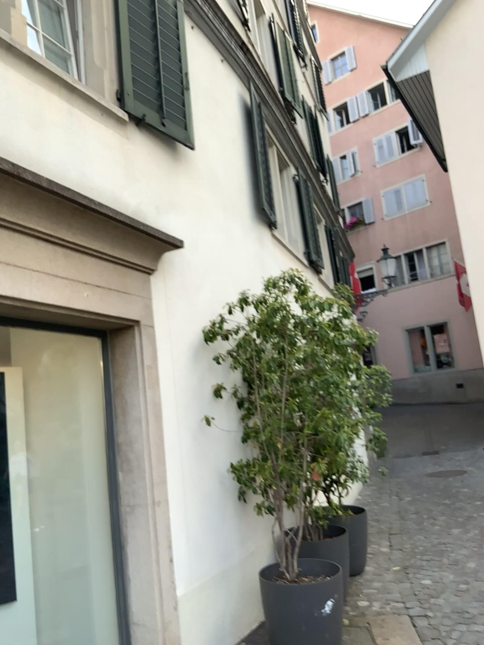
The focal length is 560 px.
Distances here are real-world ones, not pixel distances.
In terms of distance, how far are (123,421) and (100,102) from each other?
2.01 metres

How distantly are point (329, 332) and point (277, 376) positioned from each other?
481 mm

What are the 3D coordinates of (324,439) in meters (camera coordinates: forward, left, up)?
(3.85, -0.57, -0.81)

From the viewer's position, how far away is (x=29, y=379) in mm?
3791

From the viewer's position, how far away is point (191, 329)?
13.4 ft

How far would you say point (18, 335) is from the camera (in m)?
3.88

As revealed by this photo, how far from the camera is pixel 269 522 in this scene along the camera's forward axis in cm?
460

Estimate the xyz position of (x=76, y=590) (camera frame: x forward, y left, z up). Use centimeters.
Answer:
(351, 104, -168)

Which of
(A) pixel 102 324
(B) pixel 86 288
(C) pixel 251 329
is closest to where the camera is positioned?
(B) pixel 86 288

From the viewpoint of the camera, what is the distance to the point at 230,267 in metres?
5.00

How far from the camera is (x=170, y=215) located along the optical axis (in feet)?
13.3

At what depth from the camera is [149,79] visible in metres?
4.02

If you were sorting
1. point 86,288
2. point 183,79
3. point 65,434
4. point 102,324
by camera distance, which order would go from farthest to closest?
point 183,79 → point 65,434 → point 102,324 → point 86,288

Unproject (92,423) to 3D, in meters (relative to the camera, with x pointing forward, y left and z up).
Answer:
(3.61, 0.97, -0.65)

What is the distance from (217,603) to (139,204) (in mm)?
2689

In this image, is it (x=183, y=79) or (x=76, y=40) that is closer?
(x=76, y=40)

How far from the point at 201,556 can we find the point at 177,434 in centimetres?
82

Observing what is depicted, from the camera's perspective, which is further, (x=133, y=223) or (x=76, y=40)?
(x=76, y=40)

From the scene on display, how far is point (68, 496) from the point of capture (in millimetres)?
3641

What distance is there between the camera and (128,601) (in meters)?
3.27

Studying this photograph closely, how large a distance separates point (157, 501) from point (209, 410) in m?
0.91

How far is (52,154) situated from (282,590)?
2.86 metres

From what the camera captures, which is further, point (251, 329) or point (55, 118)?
point (251, 329)
